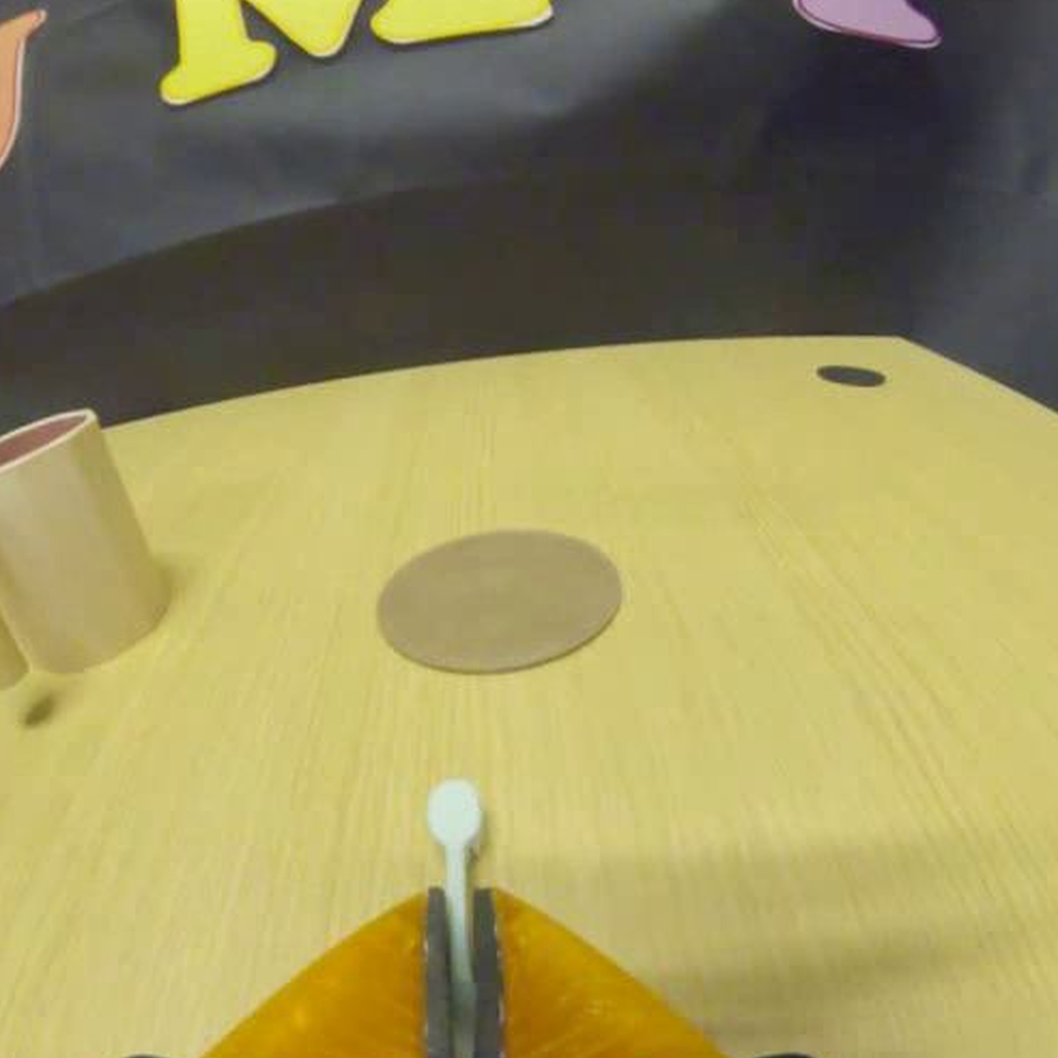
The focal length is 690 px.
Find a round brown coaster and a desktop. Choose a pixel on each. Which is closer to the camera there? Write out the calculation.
Round brown coaster: pixel (499, 598), depth ≈ 26.5 cm
Desktop: pixel (914, 674), depth ≈ 19.3 cm
Comparison: 19.3 < 26.5
Closer: desktop
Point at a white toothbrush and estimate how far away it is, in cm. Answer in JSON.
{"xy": [454, 833], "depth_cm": 16.2}
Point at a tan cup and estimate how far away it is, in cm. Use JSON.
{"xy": [50, 538], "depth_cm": 23.2}
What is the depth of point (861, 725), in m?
0.180
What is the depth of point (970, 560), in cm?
23.9
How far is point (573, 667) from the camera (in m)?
0.225
